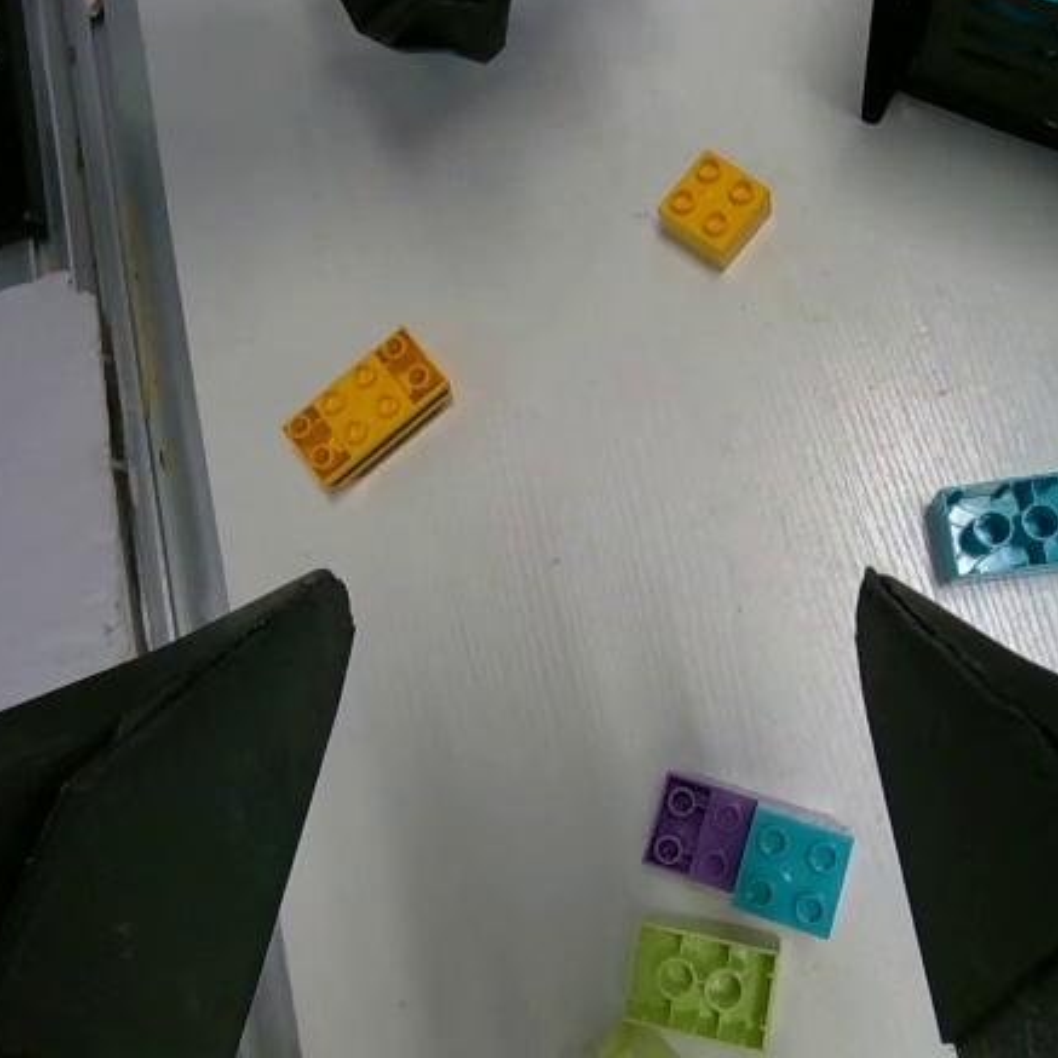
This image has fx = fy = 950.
the orange lego seen at (x=391, y=391) overall length - 62 millimeters
width of the orange lego seen at (x=391, y=391) - 34 millimeters
